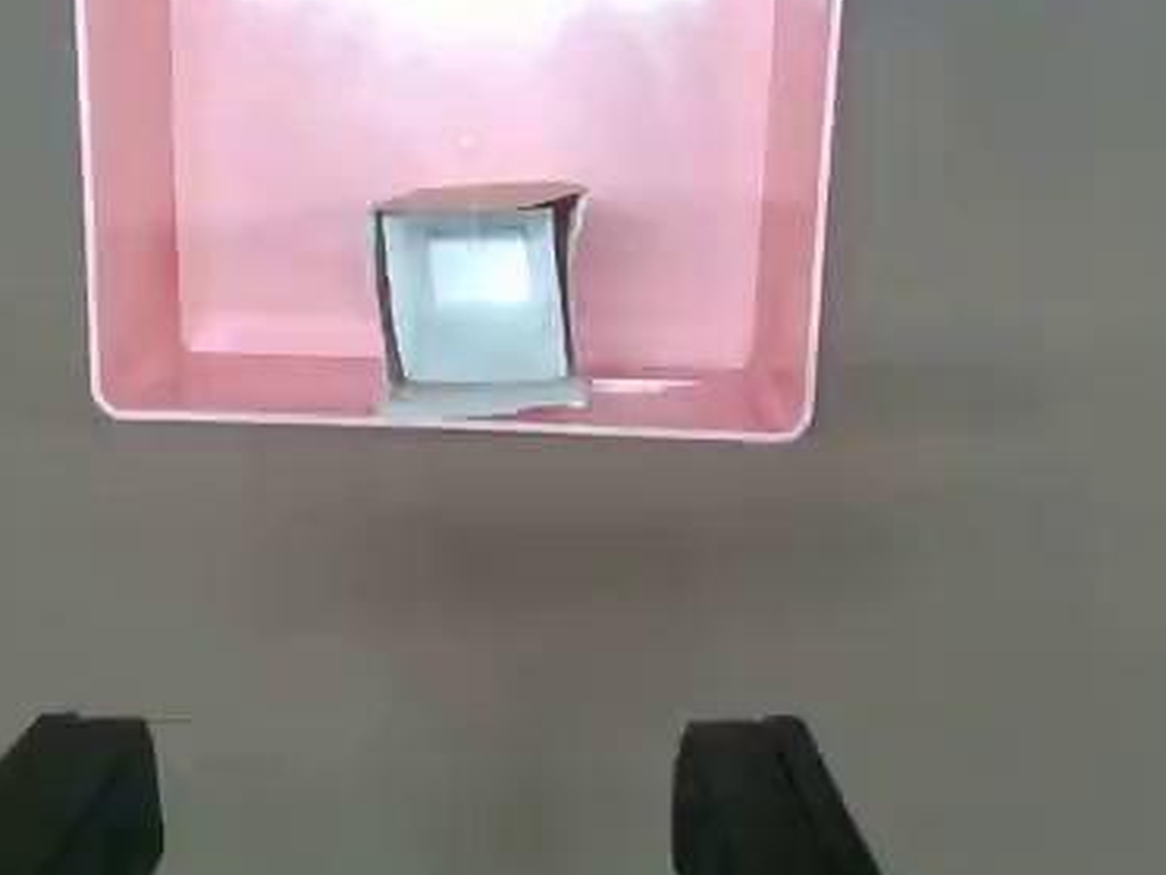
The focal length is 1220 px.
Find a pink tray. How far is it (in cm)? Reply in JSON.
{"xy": [315, 39], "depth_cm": 60.5}
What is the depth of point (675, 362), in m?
0.630
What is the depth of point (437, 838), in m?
0.697
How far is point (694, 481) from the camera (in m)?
0.646
